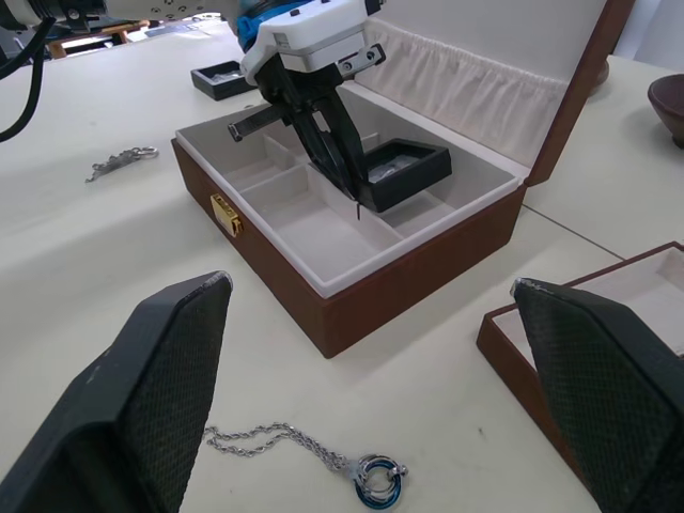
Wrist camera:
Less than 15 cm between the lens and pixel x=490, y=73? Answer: No.
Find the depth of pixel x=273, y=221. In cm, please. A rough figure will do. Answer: 33 cm.
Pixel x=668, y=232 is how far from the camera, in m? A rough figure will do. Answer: 0.32 m.
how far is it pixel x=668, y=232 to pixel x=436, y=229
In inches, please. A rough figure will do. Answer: 9 in.
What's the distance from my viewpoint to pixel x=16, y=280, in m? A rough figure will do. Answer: 0.30 m.
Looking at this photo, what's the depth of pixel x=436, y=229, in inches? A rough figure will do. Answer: 9 in.
